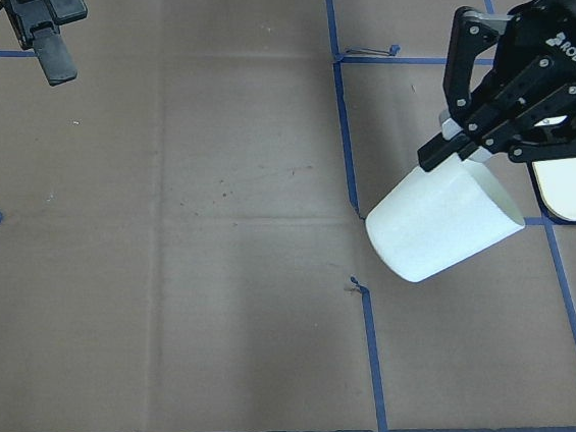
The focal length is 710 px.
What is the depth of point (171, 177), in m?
0.88
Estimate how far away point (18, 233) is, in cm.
83.6
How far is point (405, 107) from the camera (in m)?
0.95
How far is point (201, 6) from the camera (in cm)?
101.9
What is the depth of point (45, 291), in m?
0.80
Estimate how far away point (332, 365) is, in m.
0.78
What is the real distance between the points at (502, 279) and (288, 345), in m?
0.27
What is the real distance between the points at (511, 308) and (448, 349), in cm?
9.6
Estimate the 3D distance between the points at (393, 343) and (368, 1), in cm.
48.8
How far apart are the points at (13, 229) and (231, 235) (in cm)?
25.8
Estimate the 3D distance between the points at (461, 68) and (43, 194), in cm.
57.5
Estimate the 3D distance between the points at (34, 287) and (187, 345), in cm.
18.5
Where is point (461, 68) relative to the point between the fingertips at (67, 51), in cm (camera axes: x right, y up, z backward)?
25.2, -1.6, 5.9
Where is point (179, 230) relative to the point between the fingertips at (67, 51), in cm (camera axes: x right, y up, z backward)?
6.0, -18.2, -35.5
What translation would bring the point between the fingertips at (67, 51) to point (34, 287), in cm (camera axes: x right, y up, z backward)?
-10.4, -24.0, -31.4
